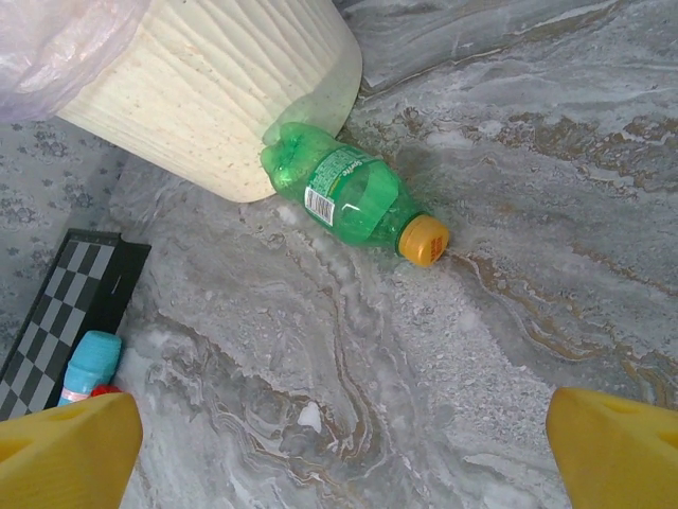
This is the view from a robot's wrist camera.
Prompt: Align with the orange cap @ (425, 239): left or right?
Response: right

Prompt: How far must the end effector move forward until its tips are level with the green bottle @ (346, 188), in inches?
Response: approximately 7.4 inches

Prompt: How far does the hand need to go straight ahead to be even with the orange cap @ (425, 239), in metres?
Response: approximately 0.156 metres

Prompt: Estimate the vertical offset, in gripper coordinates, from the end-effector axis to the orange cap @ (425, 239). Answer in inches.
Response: 0.9 inches down

